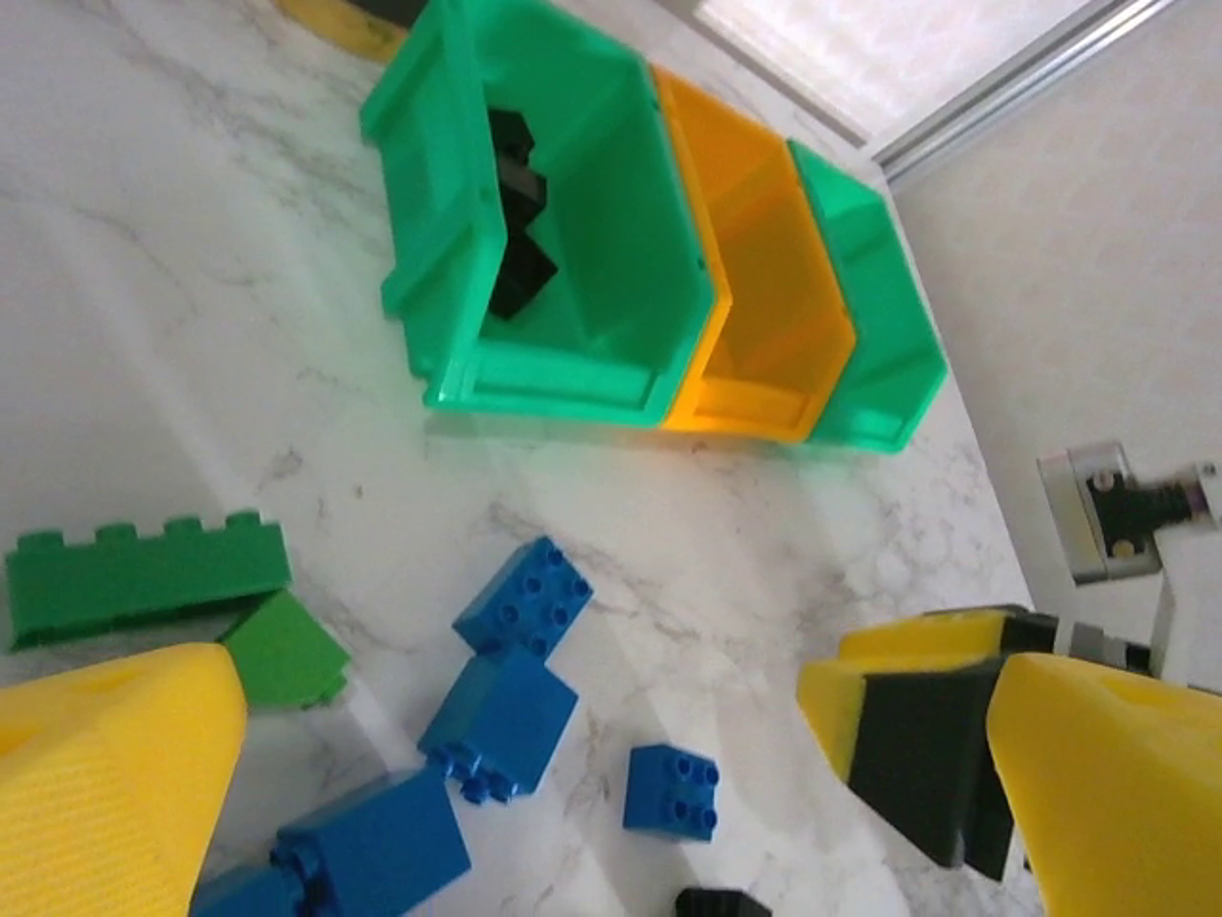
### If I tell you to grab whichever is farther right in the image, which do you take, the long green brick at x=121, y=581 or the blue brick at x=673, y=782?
The blue brick

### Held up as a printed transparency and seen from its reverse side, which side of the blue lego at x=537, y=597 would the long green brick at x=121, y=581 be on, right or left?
Right

